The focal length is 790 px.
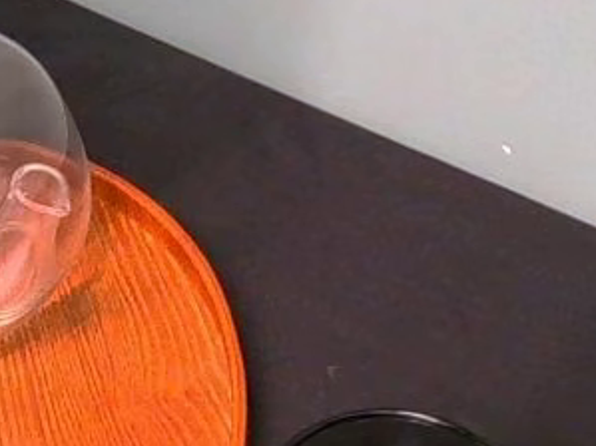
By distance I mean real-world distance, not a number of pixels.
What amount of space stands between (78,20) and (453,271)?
11.85 inches

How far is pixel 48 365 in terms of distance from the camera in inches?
10.85

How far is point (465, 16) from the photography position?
1.080 ft

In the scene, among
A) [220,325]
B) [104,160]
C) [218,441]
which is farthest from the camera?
[104,160]

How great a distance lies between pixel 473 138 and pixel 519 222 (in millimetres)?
44

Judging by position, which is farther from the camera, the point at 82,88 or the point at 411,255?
the point at 82,88

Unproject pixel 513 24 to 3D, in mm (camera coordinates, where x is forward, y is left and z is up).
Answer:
(316, -86, 79)

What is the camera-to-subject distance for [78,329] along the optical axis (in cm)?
28.9

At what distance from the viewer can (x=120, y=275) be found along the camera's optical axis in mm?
312

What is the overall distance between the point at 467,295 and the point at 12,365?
0.169m

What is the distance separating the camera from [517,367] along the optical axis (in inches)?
10.78

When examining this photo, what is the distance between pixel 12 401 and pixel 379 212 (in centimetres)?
16.8

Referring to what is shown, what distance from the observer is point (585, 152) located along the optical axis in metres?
0.320

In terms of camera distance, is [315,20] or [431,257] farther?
[315,20]

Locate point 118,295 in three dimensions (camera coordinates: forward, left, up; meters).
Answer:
(0.303, 0.067, -0.028)

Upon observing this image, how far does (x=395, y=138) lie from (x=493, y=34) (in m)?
0.079

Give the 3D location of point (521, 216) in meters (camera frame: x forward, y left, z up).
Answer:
(0.344, -0.099, 0.003)

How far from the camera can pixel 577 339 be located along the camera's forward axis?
0.284 meters

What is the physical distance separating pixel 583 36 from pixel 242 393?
0.603 feet

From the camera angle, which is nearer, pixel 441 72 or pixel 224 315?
pixel 224 315

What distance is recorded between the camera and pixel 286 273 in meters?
0.317

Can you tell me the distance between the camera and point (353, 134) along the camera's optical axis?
39.8 cm

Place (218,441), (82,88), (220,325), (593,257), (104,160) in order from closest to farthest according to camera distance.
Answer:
(218,441)
(220,325)
(593,257)
(104,160)
(82,88)
